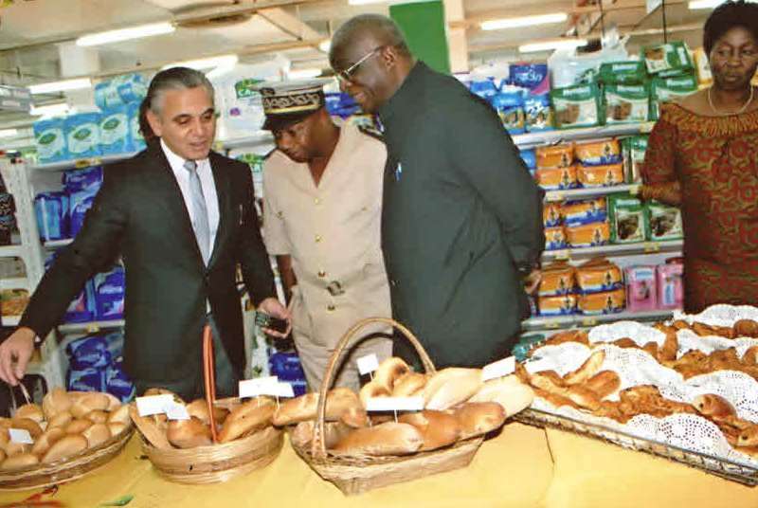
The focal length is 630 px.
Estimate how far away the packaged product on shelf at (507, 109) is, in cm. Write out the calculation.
Edges: (510, 90), (510, 134)
True size ≈ 27.5 cm
Size in the image = 134 - 90 = 44 px
Distance = focal length · true size / size in the image = 630 · 27.5 / 44 = 393.8 cm
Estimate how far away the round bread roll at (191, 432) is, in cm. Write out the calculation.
Edges: (166, 432), (211, 433)
True size ≈ 10.3 cm
Size in the image = √((211 - 166)² + (433 - 432)²) = 45 px
Distance = focal length · true size / size in the image = 630 · 10.3 / 45 = 144.2 cm
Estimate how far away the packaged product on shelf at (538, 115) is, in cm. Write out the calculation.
Edges: (538, 94), (538, 131)
True size ≈ 23.7 cm
Size in the image = 131 - 94 = 37 px
Distance = focal length · true size / size in the image = 630 · 23.7 / 37 = 403.5 cm
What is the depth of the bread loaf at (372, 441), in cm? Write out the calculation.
Edges: (334, 445), (422, 443)
True size ≈ 18.0 cm
Size in the image = √((422 - 334)² + (445 - 443)²) = 88 px
Distance = focal length · true size / size in the image = 630 · 18.0 / 88 = 128.9 cm
